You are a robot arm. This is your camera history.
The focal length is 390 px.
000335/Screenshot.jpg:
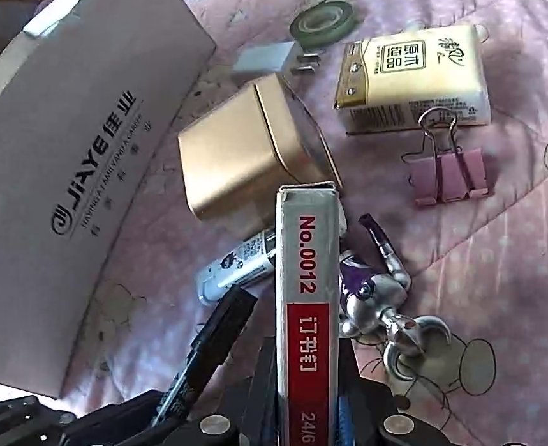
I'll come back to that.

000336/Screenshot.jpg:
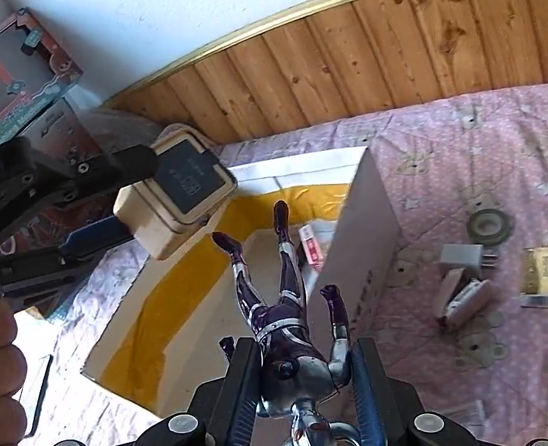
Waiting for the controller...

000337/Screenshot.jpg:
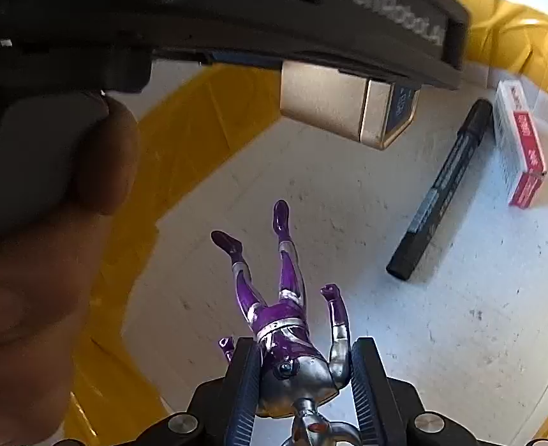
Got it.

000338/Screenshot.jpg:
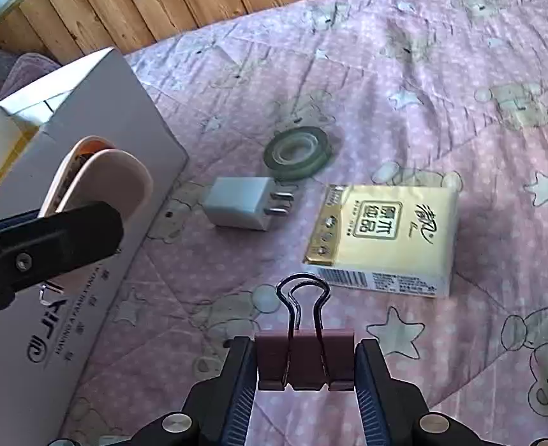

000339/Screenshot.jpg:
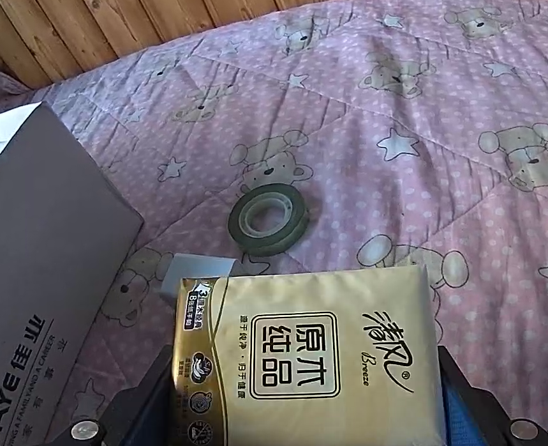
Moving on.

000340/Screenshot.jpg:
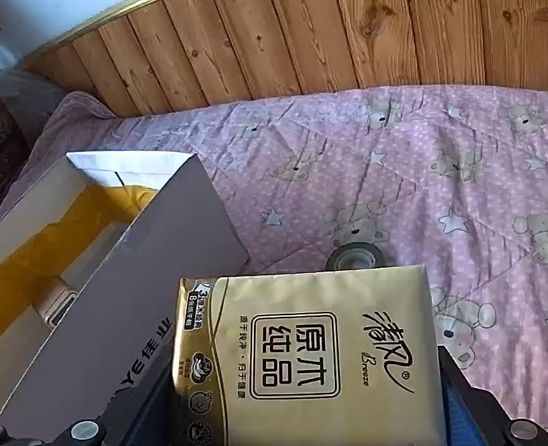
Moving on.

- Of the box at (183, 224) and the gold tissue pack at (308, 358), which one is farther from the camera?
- The box.
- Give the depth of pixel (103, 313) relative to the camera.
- 22.9 centimetres.
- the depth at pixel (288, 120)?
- 53.1 centimetres.
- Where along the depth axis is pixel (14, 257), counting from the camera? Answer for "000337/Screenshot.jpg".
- 6.5 centimetres.
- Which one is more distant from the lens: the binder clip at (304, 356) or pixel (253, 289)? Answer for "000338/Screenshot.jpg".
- Pixel (253, 289).
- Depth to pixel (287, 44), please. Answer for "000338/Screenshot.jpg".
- 41.2 centimetres.
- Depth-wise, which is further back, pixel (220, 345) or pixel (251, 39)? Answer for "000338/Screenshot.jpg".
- Pixel (251, 39).
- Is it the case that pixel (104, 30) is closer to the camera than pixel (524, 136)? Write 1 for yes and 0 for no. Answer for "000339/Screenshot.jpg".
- 0
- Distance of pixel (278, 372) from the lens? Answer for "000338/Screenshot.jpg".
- 12.0 centimetres.
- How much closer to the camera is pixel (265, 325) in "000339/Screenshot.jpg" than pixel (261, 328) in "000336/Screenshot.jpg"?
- 3.0 centimetres.
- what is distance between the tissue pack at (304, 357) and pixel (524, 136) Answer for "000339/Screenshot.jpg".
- 21.7 centimetres.
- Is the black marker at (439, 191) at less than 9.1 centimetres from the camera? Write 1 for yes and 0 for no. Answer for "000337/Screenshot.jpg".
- 0
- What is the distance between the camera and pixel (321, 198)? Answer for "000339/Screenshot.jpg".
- 23.9 centimetres.
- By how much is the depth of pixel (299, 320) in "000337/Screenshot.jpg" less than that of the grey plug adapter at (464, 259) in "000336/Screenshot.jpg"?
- 22.0 centimetres.
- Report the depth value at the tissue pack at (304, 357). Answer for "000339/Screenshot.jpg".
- 9.5 centimetres.
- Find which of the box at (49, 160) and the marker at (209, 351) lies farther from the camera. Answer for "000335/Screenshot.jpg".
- The box.
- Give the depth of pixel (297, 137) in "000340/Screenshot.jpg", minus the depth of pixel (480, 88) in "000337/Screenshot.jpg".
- 25.4 centimetres.
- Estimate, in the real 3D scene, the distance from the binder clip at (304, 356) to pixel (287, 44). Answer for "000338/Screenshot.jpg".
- 38.1 centimetres.
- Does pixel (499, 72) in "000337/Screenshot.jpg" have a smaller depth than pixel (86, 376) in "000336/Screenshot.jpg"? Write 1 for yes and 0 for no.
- 1
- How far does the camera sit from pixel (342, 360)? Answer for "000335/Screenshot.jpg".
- 10.4 centimetres.
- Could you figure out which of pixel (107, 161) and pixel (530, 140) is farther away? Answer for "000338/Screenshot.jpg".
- Pixel (530, 140).
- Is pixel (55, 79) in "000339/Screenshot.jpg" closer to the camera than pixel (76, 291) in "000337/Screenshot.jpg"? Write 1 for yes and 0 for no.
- 0
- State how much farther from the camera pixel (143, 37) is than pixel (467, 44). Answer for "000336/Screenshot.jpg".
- 24.2 centimetres.
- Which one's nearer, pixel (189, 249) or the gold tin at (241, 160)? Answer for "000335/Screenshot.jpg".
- The gold tin at (241, 160).
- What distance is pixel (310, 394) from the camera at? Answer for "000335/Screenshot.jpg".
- 8.9 centimetres.
